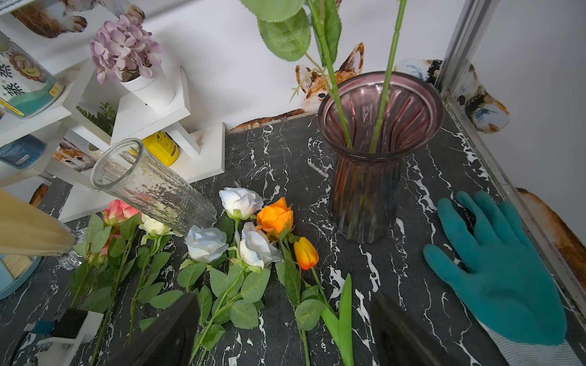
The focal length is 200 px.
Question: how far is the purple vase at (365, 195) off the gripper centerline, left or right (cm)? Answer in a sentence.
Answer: Compared with the fingertips, the purple vase at (365, 195) sits off to the side by 8.9 centimeters right.

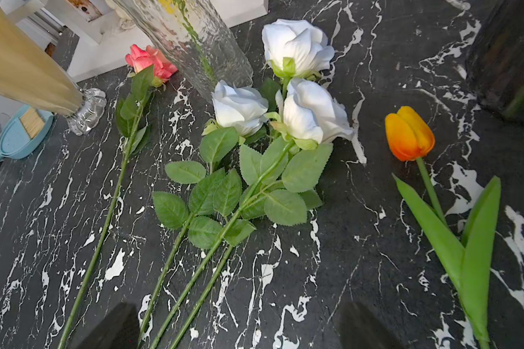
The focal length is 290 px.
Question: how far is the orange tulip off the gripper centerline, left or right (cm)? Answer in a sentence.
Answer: Compared with the fingertips, the orange tulip sits off to the side by 14.3 centimeters right.

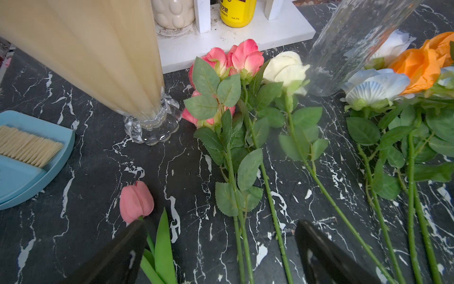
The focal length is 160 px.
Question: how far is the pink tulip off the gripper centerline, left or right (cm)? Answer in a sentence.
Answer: Compared with the fingertips, the pink tulip sits off to the side by 10.1 centimeters left.

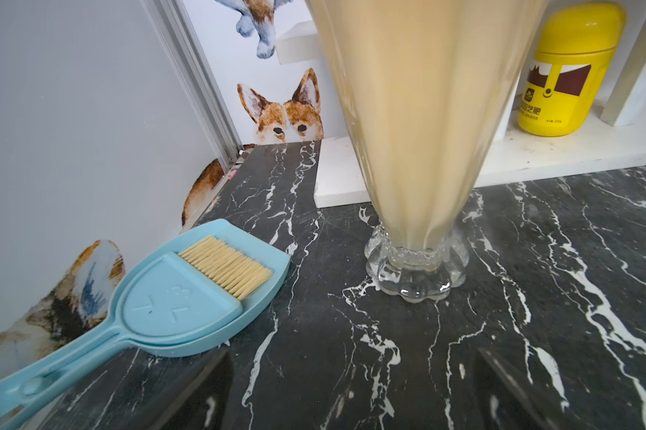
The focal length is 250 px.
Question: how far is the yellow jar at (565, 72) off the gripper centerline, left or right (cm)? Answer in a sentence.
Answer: Compared with the fingertips, the yellow jar at (565, 72) sits off to the side by 23.2 centimeters right.

